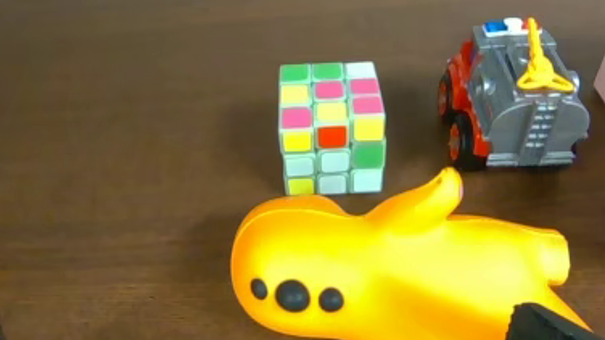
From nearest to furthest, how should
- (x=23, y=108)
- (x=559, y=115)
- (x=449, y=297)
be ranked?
(x=449, y=297)
(x=559, y=115)
(x=23, y=108)

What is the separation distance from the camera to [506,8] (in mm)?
454

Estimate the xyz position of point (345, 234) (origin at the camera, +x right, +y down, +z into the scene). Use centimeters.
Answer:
(1.7, 2.6, 21.8)

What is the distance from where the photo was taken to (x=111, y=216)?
31.2 cm

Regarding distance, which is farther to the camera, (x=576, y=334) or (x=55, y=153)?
(x=55, y=153)

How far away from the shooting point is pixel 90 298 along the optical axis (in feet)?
0.89

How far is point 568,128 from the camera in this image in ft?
0.89

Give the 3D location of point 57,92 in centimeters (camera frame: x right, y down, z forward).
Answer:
(-20.0, -6.3, 40.8)

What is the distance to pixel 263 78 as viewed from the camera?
0.41m

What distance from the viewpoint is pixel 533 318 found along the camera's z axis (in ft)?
0.30

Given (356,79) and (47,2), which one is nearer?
(356,79)

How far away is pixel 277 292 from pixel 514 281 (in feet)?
0.30

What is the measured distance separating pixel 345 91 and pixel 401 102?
0.09 meters

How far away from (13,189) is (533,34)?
0.33 m

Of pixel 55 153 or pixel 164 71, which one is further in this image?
pixel 164 71

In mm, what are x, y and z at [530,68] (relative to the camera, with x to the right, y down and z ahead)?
(112, -50, 265)

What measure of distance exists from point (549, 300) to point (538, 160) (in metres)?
0.10

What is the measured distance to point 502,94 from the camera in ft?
0.89

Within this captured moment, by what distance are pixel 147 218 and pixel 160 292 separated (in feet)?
0.18

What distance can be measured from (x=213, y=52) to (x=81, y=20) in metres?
0.16

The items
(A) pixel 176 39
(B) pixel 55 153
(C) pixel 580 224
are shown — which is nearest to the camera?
(C) pixel 580 224

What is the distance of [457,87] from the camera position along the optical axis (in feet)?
1.05

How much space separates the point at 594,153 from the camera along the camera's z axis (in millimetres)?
327
